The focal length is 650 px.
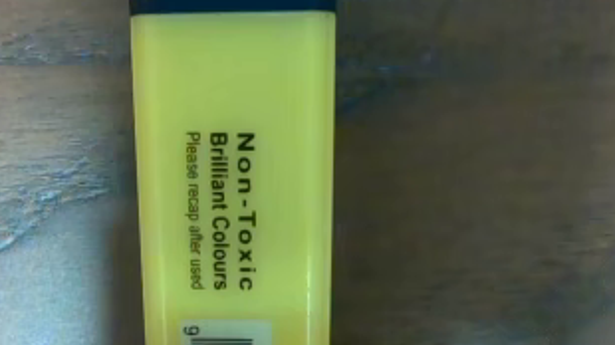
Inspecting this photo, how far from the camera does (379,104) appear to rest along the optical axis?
9.3 centimetres

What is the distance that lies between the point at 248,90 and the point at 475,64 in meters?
0.035

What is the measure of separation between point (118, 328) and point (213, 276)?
2.8 centimetres

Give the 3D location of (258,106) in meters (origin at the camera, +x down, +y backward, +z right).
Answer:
(-0.008, -0.075, -0.006)

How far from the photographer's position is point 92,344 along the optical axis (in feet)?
0.316

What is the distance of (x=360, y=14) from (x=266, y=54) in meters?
0.022

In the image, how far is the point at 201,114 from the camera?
75mm

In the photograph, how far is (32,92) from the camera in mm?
91

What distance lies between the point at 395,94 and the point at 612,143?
1.22 inches

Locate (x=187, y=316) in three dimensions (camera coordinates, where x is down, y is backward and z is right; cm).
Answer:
(1.8, -7.9, -1.5)

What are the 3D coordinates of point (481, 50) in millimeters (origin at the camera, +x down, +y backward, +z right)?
(-16, -93, 23)

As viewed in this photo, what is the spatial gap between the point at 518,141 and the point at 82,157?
62 millimetres

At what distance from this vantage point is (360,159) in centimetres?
9.4

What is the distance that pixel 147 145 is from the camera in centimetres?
7.6

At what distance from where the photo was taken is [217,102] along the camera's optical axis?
7.5 centimetres

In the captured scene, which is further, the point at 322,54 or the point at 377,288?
the point at 377,288

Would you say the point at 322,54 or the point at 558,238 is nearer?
the point at 322,54

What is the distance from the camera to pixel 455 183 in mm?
95

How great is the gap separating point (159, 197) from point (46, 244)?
0.095 feet

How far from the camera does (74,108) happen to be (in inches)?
3.59
